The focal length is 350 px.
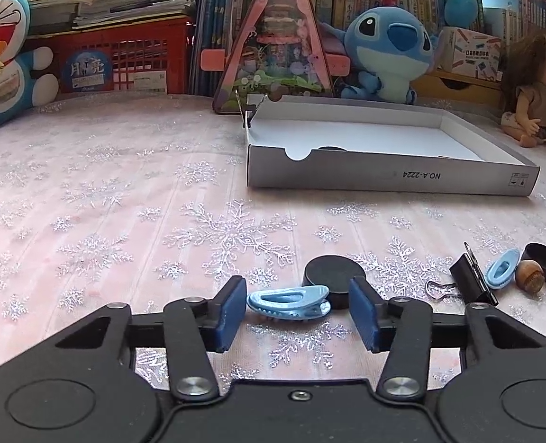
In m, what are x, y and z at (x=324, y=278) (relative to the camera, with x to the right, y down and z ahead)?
(0.026, 0.030, 0.182)

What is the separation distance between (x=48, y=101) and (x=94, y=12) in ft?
0.56

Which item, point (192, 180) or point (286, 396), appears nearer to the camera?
point (286, 396)

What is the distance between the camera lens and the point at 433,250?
224 millimetres

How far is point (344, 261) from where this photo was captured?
19.5 centimetres

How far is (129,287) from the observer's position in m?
0.18

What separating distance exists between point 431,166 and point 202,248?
20.4cm

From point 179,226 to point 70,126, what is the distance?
30.9 centimetres

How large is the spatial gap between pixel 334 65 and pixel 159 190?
0.37 metres

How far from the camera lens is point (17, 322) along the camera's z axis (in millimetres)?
144

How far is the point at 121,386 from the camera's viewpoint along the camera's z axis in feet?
0.19

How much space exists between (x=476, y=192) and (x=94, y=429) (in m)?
0.35

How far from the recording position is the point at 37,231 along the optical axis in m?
0.21

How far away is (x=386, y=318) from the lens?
0.10 m

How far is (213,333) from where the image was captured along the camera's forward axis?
0.10m

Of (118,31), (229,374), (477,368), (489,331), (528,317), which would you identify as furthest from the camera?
(118,31)

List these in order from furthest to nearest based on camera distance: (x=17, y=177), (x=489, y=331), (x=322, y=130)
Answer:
(x=322, y=130)
(x=17, y=177)
(x=489, y=331)

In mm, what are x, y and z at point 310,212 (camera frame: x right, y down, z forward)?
(28, -7, 261)

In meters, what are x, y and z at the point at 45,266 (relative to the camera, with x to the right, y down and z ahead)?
(-0.139, 0.029, 0.183)

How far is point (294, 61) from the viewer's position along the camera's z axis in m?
0.49

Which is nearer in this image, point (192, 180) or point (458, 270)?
point (458, 270)

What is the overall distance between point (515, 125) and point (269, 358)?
63.0 centimetres
